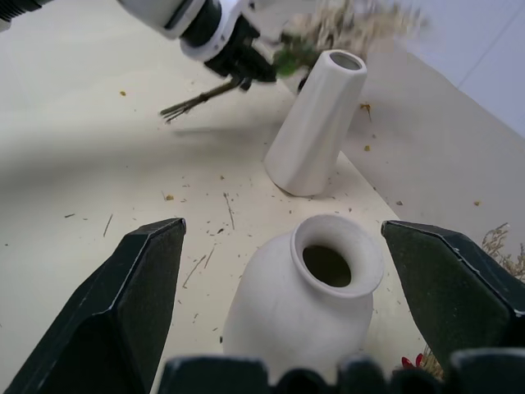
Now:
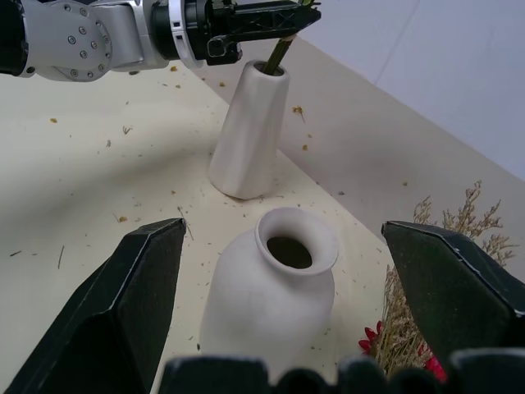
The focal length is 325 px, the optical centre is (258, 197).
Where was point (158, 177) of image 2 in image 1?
[210, 160]
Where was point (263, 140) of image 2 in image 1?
[322, 137]
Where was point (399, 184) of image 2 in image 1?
[470, 203]
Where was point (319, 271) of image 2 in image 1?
[356, 294]
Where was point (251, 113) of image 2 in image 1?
[312, 106]
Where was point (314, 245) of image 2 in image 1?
[356, 262]
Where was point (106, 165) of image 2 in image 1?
[162, 142]
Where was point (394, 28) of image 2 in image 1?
[495, 24]
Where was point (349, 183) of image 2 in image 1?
[411, 194]
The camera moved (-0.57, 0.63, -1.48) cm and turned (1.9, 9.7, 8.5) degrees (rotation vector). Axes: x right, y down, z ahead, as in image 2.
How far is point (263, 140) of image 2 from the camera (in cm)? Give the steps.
In image 1: (322, 137)
Lens distortion: small
Without the rotation = (322, 137) rotated by (-1.9, -9.7, -8.5) degrees = (258, 144)
Shift in x = 258 - 263 = -5 px, too small to triangulate
Depth by eye ≈ 32.8 cm
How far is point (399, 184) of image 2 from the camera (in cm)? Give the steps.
In image 1: (470, 203)
Lens distortion: small
Without the rotation = (470, 203) rotated by (-1.9, -9.7, -8.5) degrees = (398, 188)
Shift in y = 188 - 184 = 4 px, too small to triangulate
Depth by eye ≈ 50.4 cm
